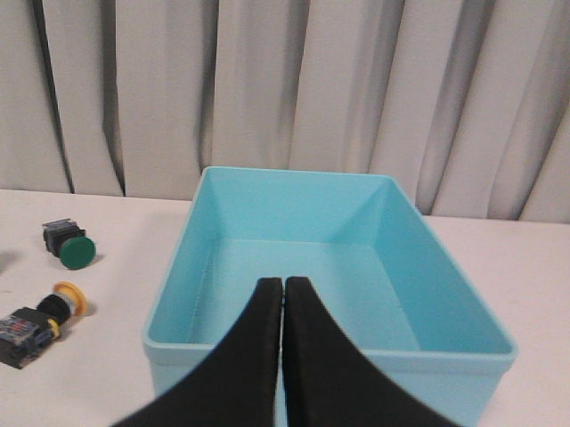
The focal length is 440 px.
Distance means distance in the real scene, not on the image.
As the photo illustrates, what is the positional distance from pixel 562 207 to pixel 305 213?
16.71 inches

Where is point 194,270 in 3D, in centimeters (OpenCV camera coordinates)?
(-8.9, 6.9, 44.4)

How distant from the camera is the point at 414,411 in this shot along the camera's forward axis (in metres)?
0.060

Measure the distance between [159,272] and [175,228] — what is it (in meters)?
0.107

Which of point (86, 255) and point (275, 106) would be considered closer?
point (86, 255)

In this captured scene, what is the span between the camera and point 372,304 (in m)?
0.478

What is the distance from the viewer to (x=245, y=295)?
0.476 meters

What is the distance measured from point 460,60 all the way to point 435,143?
11.9 centimetres

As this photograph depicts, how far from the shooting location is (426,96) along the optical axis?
0.596 meters

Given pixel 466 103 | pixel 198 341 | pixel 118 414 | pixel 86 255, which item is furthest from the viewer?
pixel 466 103

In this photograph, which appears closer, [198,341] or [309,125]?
[198,341]

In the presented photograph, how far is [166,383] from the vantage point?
0.293 meters

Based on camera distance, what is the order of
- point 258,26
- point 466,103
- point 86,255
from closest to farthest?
point 86,255, point 258,26, point 466,103

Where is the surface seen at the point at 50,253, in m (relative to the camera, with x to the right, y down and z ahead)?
(-0.276, 0.060, 0.526)

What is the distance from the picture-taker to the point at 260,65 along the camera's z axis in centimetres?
58.6

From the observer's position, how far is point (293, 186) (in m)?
0.552

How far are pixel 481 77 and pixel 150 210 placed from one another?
49.5 cm

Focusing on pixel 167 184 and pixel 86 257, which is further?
pixel 167 184

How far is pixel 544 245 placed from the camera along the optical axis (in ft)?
2.131

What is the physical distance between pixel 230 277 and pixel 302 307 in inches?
16.47

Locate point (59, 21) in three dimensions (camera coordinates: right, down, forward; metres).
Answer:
(-0.277, -0.225, 0.549)

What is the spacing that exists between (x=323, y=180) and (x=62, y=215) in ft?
1.194

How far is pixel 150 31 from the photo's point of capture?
1.815 ft
